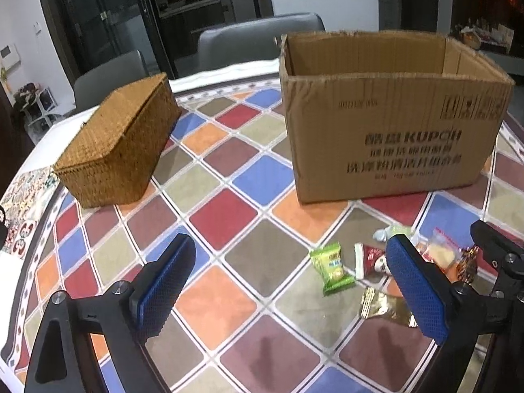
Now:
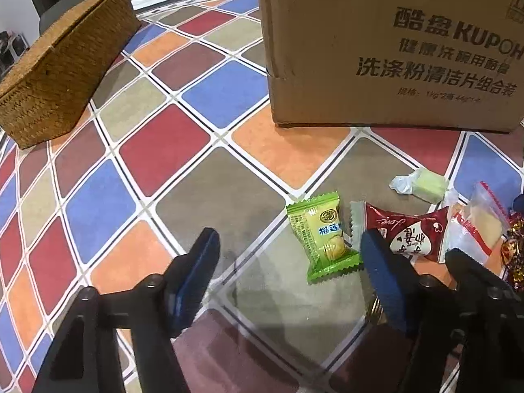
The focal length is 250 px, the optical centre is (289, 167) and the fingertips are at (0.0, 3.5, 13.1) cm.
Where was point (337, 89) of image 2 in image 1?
[336, 181]
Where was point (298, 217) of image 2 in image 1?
[316, 258]
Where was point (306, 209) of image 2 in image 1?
[321, 253]
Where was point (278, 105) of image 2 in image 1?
[301, 191]
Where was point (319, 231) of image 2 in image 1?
[328, 265]
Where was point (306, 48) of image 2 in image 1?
[316, 163]
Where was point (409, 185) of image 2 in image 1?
[384, 235]
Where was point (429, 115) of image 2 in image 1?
[401, 187]
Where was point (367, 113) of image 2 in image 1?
[357, 192]
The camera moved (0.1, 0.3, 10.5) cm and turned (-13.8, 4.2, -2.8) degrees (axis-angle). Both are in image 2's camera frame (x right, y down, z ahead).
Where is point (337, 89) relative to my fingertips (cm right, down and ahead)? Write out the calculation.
In image 1: (336, 181)
Lens distortion: too large to triangulate
Depth ≈ 14.6 cm
Right of the camera ≈ 2.9 cm
Down from the camera ≈ -4.8 cm
From the fingertips = (right, down, depth) - fingertips = (2.9, -4.8, 14.6) - (0.0, 3.5, 13.1) = (2.9, -8.3, 1.5) cm
Is that point where the fingertips would close? no
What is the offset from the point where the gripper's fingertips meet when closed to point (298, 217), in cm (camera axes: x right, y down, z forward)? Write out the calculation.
In image 1: (316, 258)
Lens distortion: too large to triangulate
Depth ≈ 13.6 cm
Right of the camera = (x - centre x) · depth / focal length = (298 - 289) · 13.6 / 250 = 0.5 cm
Down from the camera = (y - centre y) · depth / focal length = (217 - 167) · 13.6 / 250 = 2.7 cm
From the fingertips = (right, down, depth) - fingertips = (0.5, 2.7, 13.6) - (0.0, 3.5, 13.1) = (0.5, -0.8, 0.5) cm
Is that point where the fingertips would close? maybe
